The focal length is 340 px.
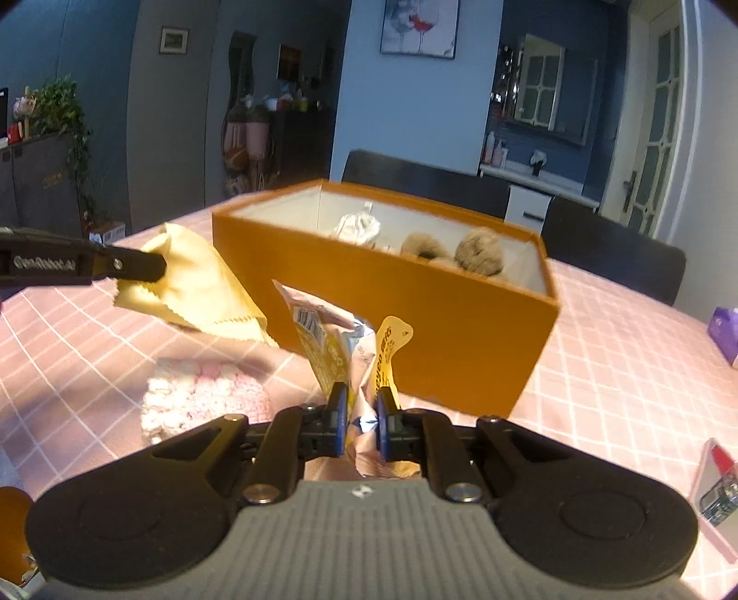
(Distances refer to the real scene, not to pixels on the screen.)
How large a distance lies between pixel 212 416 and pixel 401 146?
196.9 centimetres

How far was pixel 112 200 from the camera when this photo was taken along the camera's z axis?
172.8 centimetres

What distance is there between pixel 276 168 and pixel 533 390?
305.0 centimetres

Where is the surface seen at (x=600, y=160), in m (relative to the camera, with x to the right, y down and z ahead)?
(1.492, -0.954, 1.653)

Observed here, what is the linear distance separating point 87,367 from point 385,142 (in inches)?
77.53

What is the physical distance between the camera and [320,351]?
15.9 cm

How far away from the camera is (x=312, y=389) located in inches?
10.76

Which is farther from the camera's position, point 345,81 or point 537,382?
point 345,81

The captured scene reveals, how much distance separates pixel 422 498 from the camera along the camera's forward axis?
2.16 inches

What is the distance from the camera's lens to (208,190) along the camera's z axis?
255.2 cm

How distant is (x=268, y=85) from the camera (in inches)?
105.32

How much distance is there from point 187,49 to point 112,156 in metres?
0.96

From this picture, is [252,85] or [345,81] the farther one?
[252,85]

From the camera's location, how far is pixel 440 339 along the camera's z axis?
0.24m

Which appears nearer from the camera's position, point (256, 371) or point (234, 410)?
point (234, 410)

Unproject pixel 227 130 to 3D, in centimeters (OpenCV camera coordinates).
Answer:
(-115.3, -152.6, 246.9)

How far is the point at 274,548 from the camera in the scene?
42 mm
